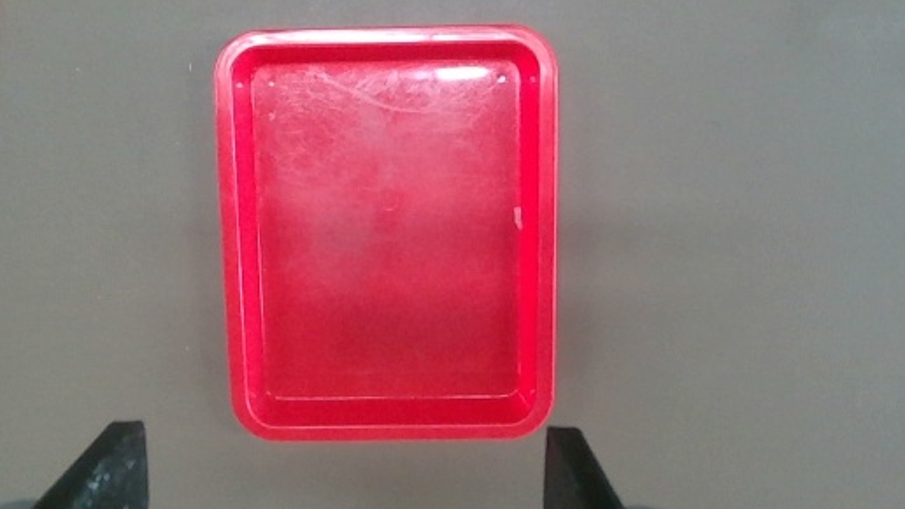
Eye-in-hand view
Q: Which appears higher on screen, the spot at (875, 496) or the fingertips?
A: In the 2D image, the fingertips appear higher than the spot at (875, 496).
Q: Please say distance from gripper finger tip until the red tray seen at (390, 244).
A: The red tray seen at (390, 244) is 0.41 meters away.
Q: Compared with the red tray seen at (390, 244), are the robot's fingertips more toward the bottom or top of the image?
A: The robot's fingertips are nearer the bottom of the image than the red tray seen at (390, 244).
